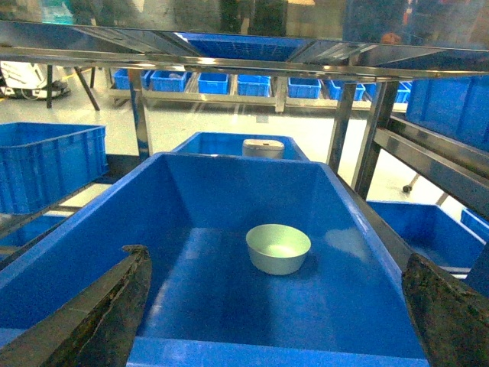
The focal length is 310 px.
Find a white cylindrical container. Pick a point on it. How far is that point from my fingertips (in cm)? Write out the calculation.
Where the fingertips would meet: at (277, 259), depth ≈ 10.1 cm
White cylindrical container: at (263, 148), depth ≈ 93.4 cm
Ahead = object depth − fingertip depth = 93.4 − 10.1 = 83.3 cm
Right of the fingertips ≈ 3.0 cm
Down from the fingertips ≈ -14.9 cm
Distance = √(ahead² + right² + down²) = √(83.3² + 3.0² + (-14.9)²) = 84.7 cm
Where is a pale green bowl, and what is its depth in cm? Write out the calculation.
Pixel: (278, 248)
Edges: (248, 249), (309, 249)
Apparent size = 309 − 248 = 61 px
True size ≈ 11.1 cm
Depth = focal length × true size / apparent size = 310 × 11.1 / 61 = 56.4 cm
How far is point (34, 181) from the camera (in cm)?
72.6
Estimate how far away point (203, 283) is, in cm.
51.3
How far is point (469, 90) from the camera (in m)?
0.707
